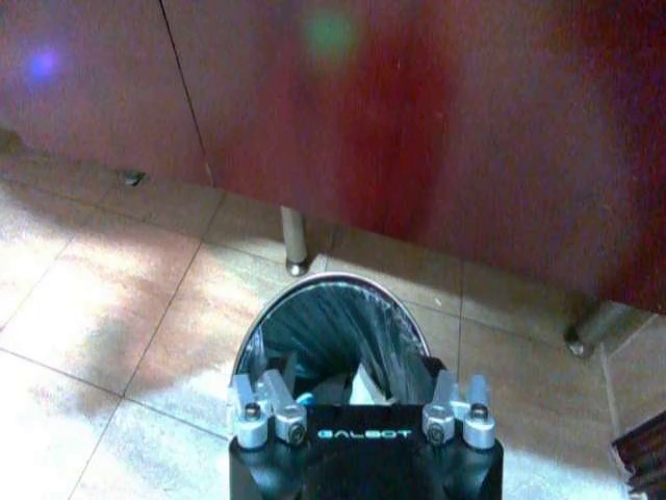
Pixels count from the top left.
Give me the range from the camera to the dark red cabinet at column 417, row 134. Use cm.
43.4
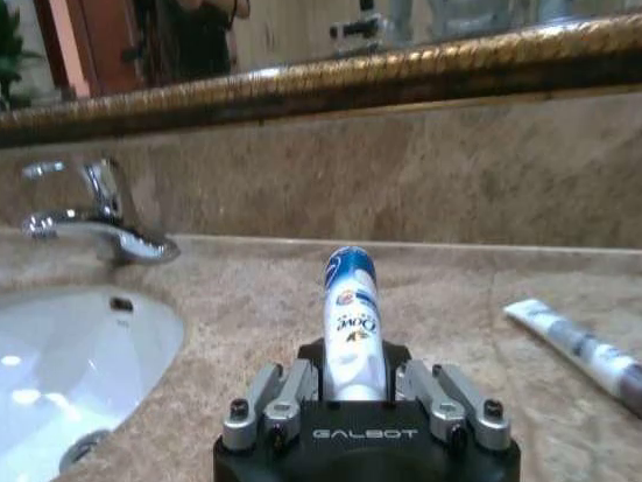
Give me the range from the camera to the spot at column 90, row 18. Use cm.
211.6
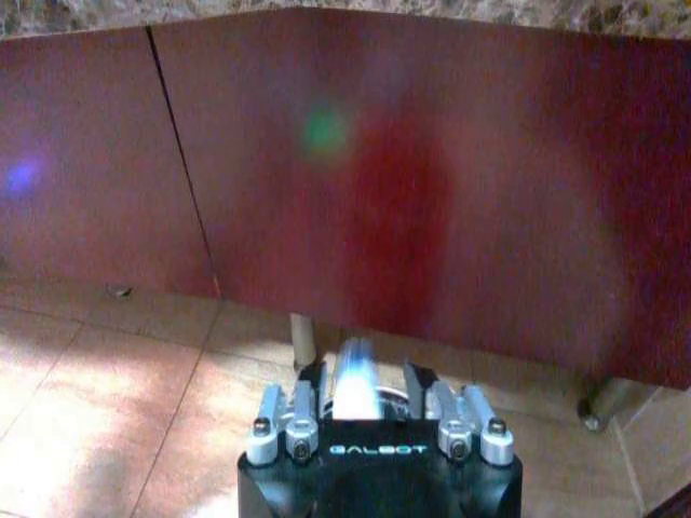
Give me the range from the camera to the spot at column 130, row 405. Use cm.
73.8
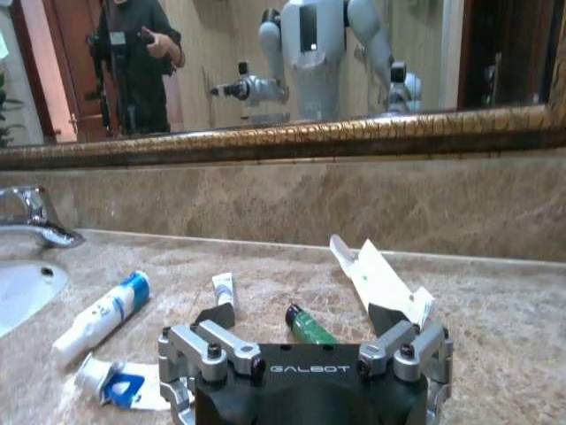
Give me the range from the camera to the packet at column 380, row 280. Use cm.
40.8
